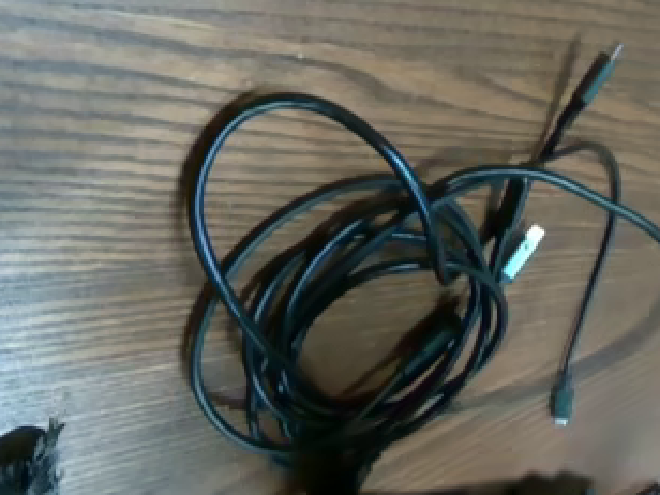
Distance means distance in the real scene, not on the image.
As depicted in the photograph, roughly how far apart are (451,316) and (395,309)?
0.04 meters

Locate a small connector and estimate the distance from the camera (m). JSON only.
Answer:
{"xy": [564, 406], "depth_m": 0.454}

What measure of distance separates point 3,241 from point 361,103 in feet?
0.39

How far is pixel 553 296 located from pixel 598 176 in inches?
2.81

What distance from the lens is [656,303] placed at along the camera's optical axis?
48.4 cm

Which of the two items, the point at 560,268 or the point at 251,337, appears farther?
the point at 560,268

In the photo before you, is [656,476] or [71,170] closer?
[71,170]

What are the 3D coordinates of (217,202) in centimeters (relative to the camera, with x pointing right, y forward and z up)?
(-3.5, 22.3, 1.4)

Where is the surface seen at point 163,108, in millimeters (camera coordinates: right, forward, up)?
(-47, 199, 39)

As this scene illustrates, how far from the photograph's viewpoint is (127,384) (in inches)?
9.15

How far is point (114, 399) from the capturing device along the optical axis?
23.1 centimetres

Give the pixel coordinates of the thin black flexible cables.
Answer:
[333,298]

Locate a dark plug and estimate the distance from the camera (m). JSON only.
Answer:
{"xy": [598, 63], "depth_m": 0.317}

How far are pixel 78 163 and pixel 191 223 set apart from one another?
0.126ft

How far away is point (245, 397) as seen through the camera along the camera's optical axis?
26.8 cm

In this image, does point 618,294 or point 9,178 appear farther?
point 618,294

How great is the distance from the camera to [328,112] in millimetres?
230

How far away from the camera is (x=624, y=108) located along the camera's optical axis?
1.144 ft

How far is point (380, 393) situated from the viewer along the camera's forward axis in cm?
31.3

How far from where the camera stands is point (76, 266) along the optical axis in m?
0.20
